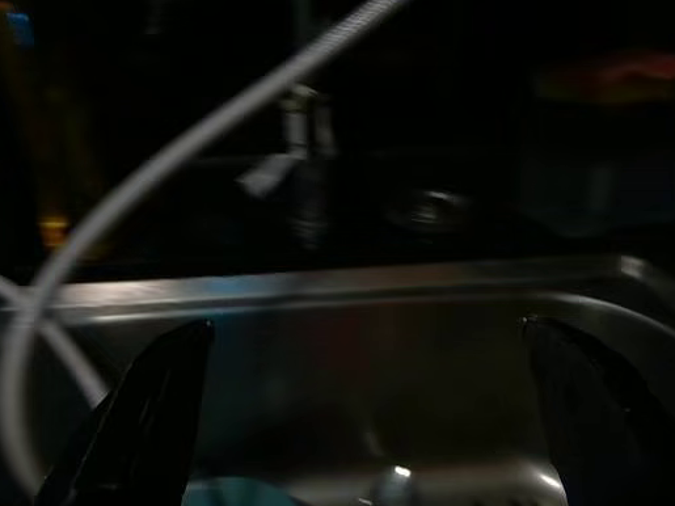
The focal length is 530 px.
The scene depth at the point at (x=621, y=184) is 41.9 centimetres.
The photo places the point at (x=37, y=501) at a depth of 6.1 centimetres.
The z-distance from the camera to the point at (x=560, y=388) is 9.1 centimetres.
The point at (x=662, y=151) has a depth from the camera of 40.9 centimetres.
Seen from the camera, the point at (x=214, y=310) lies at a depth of 40.8 centimetres.
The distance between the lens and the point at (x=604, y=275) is 42.2 centimetres.
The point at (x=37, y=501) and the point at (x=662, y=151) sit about 46.1 centimetres from each other.
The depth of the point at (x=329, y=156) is 40.2 centimetres.
